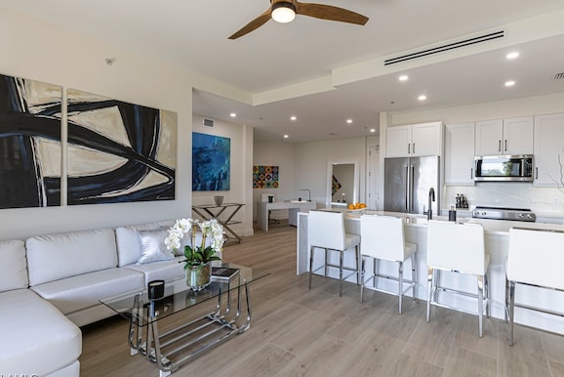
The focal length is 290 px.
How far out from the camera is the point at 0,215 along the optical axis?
261cm

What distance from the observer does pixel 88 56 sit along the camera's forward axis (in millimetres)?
3139

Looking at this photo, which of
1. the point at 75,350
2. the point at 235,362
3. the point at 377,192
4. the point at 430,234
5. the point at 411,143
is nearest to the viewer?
the point at 75,350

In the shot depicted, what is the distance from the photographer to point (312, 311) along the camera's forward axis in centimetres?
305

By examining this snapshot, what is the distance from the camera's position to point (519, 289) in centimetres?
282

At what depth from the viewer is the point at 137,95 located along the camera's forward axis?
358cm

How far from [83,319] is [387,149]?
502cm

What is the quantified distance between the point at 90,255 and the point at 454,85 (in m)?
4.83

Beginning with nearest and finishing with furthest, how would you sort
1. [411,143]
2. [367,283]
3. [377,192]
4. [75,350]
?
[75,350]
[367,283]
[411,143]
[377,192]

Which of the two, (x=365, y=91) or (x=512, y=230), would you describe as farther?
(x=365, y=91)

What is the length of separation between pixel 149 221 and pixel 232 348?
2093mm

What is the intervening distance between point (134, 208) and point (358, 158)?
6.45 meters

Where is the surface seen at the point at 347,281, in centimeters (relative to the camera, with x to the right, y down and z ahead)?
(90, 127, 393)

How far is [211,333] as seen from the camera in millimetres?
2569

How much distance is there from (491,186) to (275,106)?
3.99 metres

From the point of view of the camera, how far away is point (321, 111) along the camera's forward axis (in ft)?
18.0

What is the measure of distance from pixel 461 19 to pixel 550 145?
2.91 m

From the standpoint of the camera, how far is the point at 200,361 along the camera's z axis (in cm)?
220

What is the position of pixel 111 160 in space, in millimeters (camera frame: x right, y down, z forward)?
(-1960, -323, 3297)

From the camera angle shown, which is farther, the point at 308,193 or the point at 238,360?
the point at 308,193

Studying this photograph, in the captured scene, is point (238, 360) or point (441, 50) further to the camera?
point (441, 50)

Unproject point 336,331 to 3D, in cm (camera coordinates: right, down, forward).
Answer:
(49, 130, 263)

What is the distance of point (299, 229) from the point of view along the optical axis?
4.29 meters
